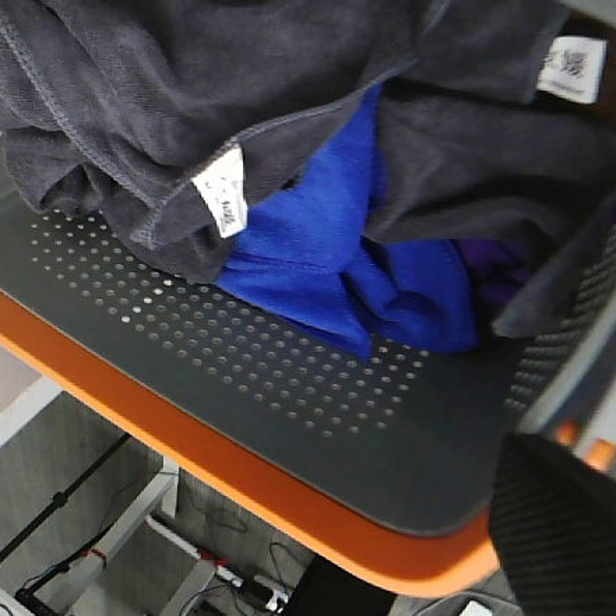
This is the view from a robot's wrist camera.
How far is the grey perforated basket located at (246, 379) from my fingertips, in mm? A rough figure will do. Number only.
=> 258
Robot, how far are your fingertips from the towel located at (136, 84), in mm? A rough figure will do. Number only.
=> 244
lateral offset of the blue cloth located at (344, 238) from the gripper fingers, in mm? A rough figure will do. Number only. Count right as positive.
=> 59
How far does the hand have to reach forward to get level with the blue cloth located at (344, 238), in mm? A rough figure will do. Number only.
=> 222
